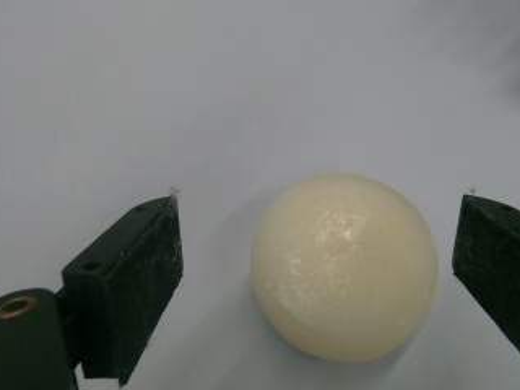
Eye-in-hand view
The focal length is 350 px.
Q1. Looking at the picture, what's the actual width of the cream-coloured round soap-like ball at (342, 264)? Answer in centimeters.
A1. About 6.2 cm, judging by the image.

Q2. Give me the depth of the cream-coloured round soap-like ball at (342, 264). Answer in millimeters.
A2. The camera is 116 mm from the cream-coloured round soap-like ball at (342, 264).

